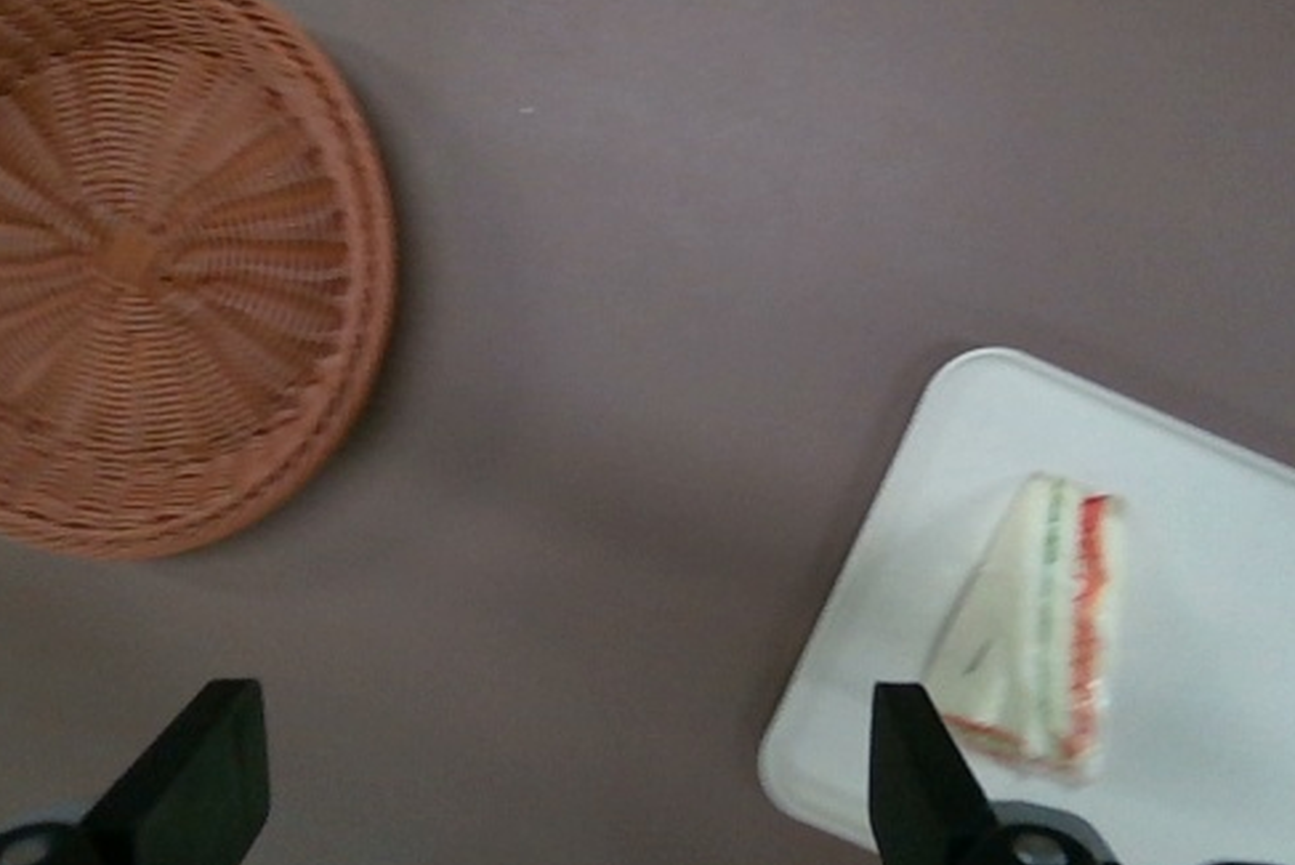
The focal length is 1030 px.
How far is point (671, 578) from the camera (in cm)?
53.8
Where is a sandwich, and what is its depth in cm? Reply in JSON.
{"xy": [1035, 621], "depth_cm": 52.3}
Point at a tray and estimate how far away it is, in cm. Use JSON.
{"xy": [1283, 645], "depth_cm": 51.7}
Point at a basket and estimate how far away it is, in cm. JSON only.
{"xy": [105, 246], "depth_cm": 52.8}
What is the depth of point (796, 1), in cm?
50.6
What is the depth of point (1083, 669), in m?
0.523
